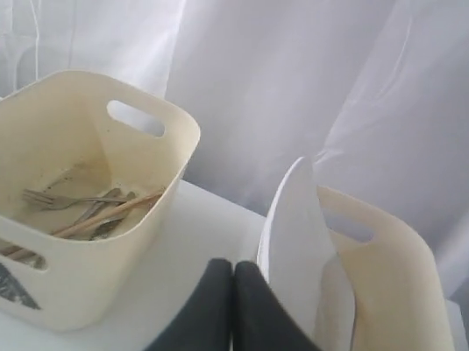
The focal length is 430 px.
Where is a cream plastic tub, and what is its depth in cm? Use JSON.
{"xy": [52, 135], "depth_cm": 52.4}
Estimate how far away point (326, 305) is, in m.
0.50
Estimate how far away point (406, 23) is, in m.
0.52
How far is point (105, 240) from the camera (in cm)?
33.6
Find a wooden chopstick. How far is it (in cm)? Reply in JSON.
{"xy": [69, 231], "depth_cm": 51.6}
